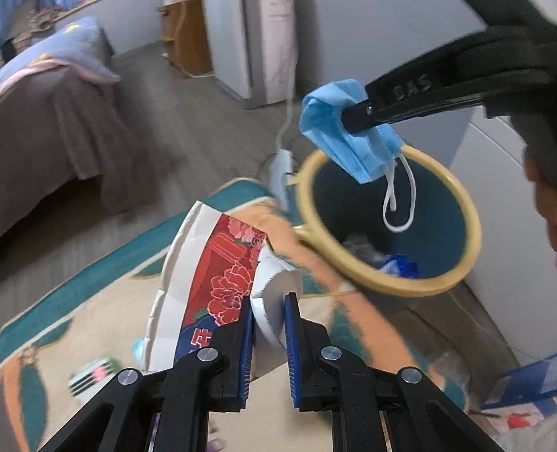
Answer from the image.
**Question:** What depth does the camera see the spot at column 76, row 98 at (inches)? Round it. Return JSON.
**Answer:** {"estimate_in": 17}

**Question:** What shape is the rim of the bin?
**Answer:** Round

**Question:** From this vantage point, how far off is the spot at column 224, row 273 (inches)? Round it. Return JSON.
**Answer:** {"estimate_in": 5}

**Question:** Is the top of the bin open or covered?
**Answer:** Open

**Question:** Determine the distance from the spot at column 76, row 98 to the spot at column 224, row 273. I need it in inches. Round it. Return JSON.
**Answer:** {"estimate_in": 26}

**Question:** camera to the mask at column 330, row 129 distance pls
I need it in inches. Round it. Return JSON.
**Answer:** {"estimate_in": 7}

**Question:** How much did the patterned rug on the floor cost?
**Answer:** Can't tell from the photo

